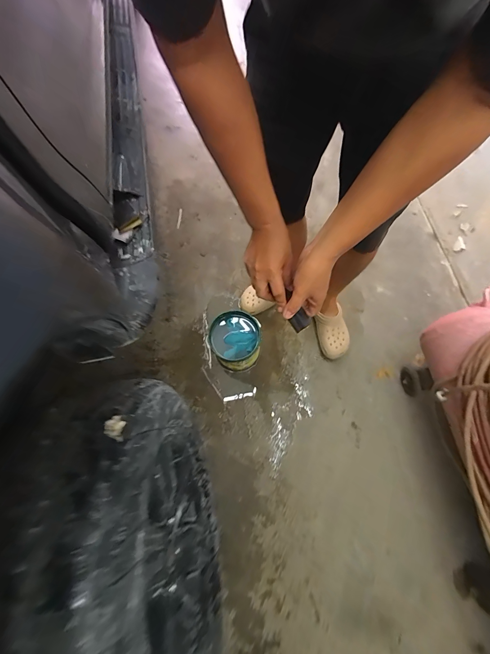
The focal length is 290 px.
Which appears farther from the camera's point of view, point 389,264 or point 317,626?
point 389,264

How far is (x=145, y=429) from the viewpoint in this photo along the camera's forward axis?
492 millimetres

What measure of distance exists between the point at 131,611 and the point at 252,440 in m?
0.713

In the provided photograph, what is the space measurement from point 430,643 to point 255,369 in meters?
0.925

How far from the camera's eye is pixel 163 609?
52.1 cm

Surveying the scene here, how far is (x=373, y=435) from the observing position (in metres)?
0.998

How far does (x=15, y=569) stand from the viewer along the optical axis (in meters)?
0.318

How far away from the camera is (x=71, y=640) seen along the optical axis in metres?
0.286

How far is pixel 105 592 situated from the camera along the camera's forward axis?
323 millimetres

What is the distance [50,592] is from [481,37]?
0.692 metres

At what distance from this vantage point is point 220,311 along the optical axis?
1.185 meters

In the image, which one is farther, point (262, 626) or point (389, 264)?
point (389, 264)

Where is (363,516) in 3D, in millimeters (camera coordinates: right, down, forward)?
(385, 615, 933)

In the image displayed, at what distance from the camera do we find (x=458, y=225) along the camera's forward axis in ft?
3.665

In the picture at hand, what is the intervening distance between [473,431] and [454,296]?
69.6 cm

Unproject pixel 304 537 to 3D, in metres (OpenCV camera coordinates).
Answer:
(0.190, 0.676, 0.921)

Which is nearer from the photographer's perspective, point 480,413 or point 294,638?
point 480,413

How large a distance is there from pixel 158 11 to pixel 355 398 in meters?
1.070

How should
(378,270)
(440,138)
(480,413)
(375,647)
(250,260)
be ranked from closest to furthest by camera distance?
(440,138) < (250,260) < (480,413) < (375,647) < (378,270)

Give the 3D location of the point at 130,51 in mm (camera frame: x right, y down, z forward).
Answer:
(-445, -1069, 1115)

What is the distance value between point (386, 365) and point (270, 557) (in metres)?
0.754

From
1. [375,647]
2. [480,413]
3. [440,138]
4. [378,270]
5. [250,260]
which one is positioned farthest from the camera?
[378,270]

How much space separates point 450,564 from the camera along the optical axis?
2.857 ft
